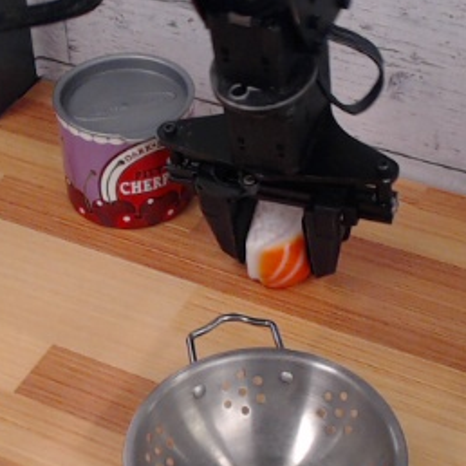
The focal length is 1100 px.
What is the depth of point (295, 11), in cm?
36.6
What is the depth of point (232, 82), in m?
0.41
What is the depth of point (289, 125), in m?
0.41
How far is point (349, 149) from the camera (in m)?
0.44
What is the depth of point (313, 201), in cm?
45.3
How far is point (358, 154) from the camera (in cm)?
44.0
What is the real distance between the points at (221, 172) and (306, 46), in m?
0.09
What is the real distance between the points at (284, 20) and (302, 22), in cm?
0.9
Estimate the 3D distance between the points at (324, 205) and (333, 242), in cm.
2.0
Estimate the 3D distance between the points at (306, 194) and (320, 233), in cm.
1.8
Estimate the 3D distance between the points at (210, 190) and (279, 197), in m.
0.03
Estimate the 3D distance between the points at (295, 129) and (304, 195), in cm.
4.3
